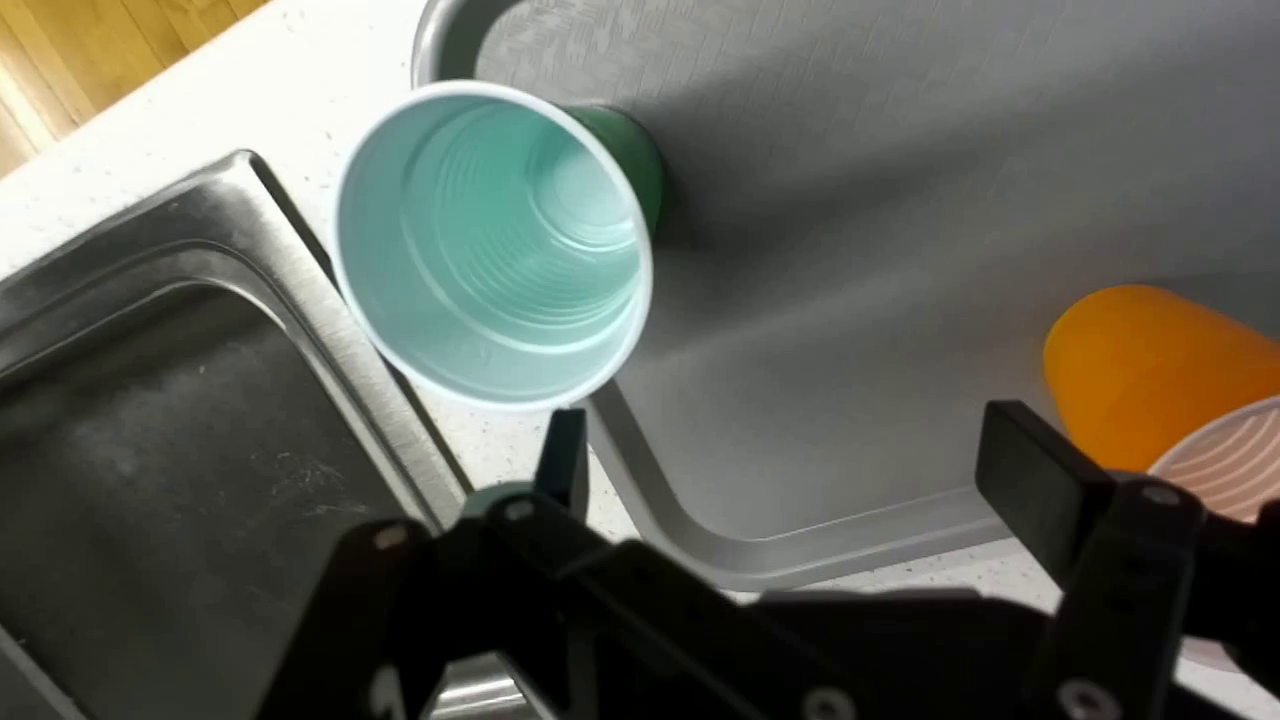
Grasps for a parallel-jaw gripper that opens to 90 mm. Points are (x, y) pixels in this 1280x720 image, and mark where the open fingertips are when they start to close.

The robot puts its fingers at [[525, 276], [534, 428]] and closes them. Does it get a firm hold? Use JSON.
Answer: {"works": true}

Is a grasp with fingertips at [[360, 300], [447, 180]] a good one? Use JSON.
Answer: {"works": false, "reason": "slips"}

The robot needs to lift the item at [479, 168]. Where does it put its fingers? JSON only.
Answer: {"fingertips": [[587, 237], [734, 261]]}

